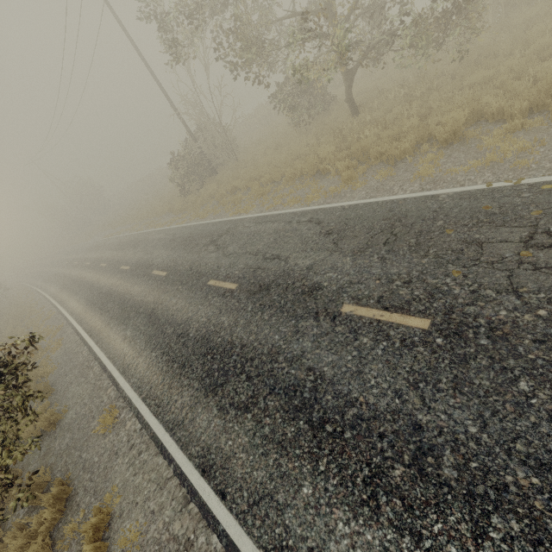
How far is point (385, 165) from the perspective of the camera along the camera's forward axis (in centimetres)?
884

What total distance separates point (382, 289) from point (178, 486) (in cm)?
488

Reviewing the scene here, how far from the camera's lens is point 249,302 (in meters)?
6.87

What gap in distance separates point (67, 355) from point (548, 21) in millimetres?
22044

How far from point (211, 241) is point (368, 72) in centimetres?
1590

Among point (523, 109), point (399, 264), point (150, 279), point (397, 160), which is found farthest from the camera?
point (150, 279)

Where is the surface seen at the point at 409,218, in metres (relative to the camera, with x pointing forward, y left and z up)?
(6.08, -2.93, 1.26)

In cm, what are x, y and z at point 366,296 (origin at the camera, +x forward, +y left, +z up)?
(508, -166, -37)

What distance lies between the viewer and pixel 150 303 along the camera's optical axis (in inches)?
398

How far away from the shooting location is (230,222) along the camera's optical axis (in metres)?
12.0

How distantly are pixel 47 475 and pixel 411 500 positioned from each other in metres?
8.05

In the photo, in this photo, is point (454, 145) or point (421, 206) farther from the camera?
point (454, 145)

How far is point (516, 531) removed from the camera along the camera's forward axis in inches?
95.0

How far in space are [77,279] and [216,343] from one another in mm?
19062

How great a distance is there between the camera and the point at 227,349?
240 inches

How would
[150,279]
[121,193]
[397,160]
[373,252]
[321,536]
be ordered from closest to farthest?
[321,536], [373,252], [397,160], [150,279], [121,193]

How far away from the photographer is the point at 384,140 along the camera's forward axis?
9.22 meters

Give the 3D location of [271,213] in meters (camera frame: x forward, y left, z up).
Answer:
(10.44, 0.18, 2.36)

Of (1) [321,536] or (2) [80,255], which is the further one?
(2) [80,255]

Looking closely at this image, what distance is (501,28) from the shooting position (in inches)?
481

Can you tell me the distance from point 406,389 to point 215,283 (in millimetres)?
6192

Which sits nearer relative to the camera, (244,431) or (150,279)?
(244,431)
